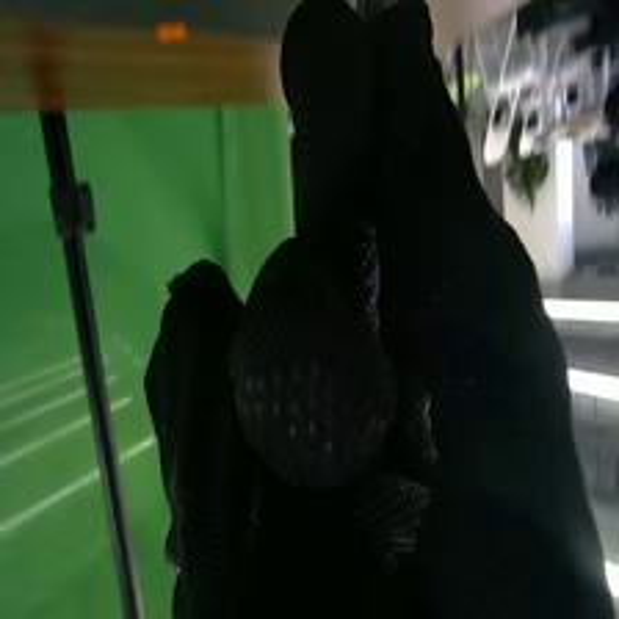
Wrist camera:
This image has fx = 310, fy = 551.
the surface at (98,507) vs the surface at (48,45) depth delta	73.4 centimetres
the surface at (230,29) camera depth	27.8 centimetres
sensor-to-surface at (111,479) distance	34.7 centimetres
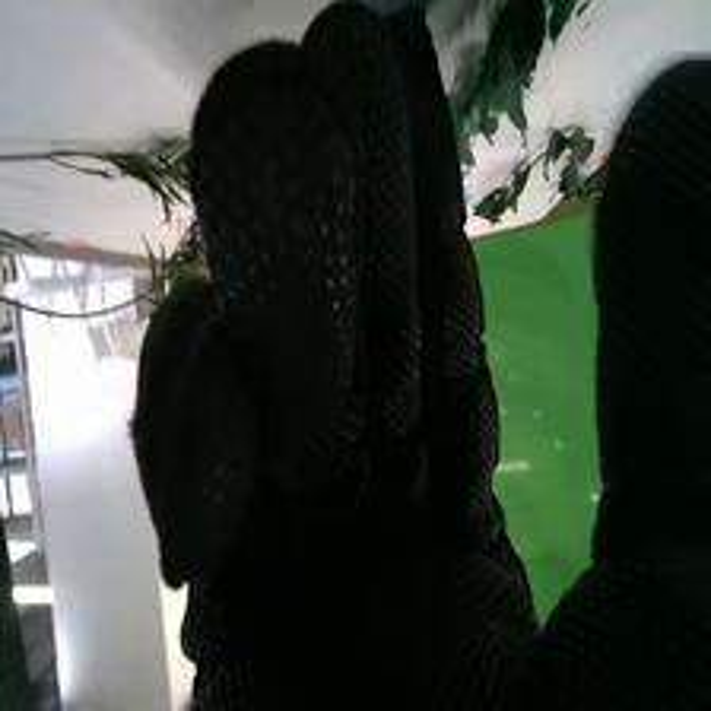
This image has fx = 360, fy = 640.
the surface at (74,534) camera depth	267.3 centimetres
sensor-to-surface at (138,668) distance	263.9 centimetres
